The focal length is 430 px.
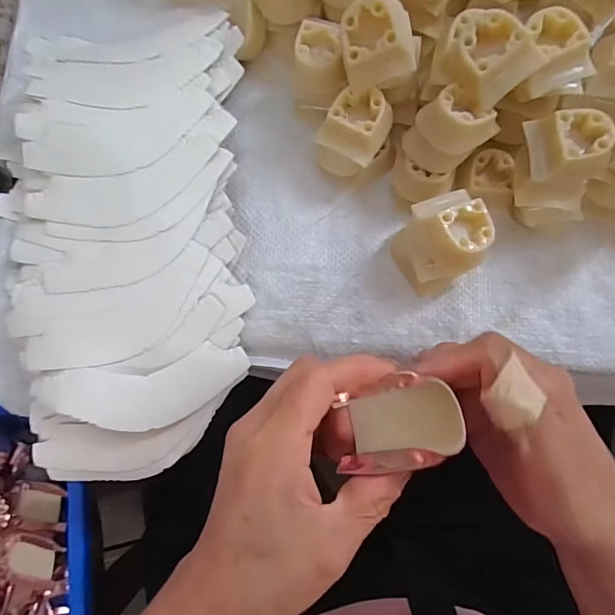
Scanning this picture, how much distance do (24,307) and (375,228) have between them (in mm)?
220

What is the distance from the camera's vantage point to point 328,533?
0.173 m

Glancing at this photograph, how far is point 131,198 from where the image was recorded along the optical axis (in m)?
0.259

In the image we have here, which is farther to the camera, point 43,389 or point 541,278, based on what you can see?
point 541,278

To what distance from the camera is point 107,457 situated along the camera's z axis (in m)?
0.253

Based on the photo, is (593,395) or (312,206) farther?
(593,395)

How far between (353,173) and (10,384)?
26.0cm

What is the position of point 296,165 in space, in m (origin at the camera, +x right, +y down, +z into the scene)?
(-0.008, -0.098, 0.295)

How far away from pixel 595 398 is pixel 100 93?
40.3 cm

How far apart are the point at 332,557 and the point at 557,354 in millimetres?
192

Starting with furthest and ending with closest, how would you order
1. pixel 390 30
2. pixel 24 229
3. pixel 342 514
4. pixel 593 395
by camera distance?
pixel 593 395, pixel 24 229, pixel 390 30, pixel 342 514

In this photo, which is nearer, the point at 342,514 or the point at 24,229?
the point at 342,514

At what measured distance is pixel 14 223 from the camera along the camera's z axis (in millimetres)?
269

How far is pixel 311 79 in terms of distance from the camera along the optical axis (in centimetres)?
27.5

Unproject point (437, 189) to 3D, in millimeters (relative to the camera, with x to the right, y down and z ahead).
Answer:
(82, -74, 270)

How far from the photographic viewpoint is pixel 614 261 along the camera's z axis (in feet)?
0.933

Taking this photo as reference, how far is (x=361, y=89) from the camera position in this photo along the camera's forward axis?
254mm

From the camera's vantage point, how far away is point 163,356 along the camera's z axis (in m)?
0.252

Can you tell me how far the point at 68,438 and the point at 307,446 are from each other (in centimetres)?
16.3

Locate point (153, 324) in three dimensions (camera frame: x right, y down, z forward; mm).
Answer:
(-90, 10, 251)

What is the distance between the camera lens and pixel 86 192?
0.847ft

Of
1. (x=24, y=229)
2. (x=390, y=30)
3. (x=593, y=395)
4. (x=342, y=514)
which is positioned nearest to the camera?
(x=342, y=514)

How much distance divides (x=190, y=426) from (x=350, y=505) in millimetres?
117
